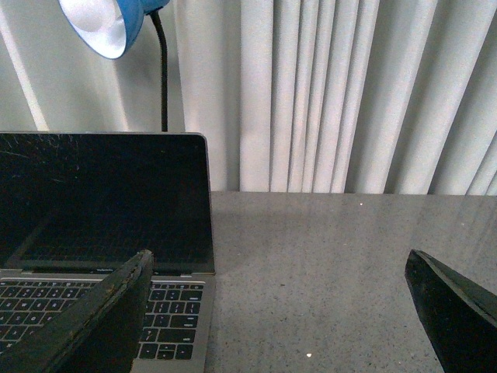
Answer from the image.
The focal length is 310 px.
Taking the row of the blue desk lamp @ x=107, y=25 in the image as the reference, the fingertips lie below it.
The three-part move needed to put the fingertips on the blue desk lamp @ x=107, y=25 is 17.5 cm left, 5.7 cm up and 33.2 cm forward.
